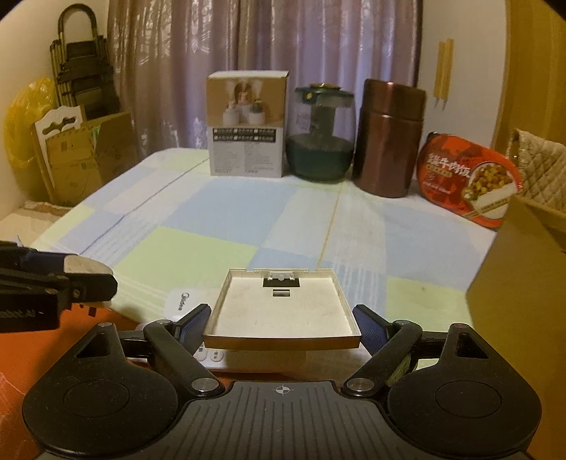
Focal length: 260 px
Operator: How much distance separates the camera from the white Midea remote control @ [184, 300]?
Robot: 21.7 cm
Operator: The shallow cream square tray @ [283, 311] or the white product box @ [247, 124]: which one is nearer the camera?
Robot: the shallow cream square tray
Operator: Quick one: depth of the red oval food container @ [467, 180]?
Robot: 35.8 cm
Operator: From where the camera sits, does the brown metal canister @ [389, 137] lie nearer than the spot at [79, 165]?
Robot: yes
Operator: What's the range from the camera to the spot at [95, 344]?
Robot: 6.8 cm
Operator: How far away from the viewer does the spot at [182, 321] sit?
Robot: 10.2 cm
